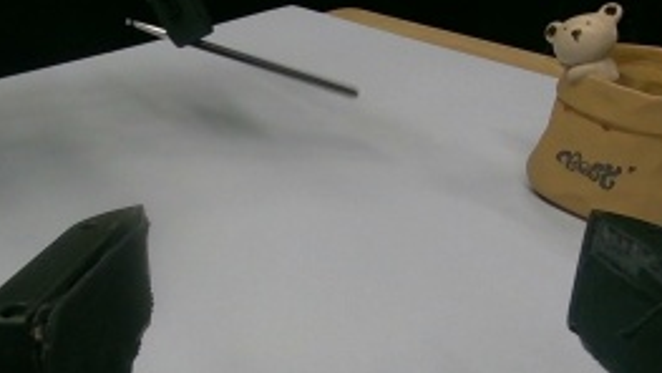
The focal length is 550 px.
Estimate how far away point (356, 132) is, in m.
0.402
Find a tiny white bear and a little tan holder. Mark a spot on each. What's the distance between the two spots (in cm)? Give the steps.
Tiny white bear: pixel (582, 36), depth ≈ 25.7 cm
Little tan holder: pixel (620, 157), depth ≈ 26.3 cm
Difference across the image ≈ 6.0 cm
Depth difference = 26.3 - 25.7 = 0.6 cm
Straight-line distance = sqrt(difference across the image^2 + depth difference^2) = sqrt(6.0^2 + 0.6^2) = 6.0 cm
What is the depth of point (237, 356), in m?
0.235
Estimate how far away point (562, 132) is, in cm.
28.5
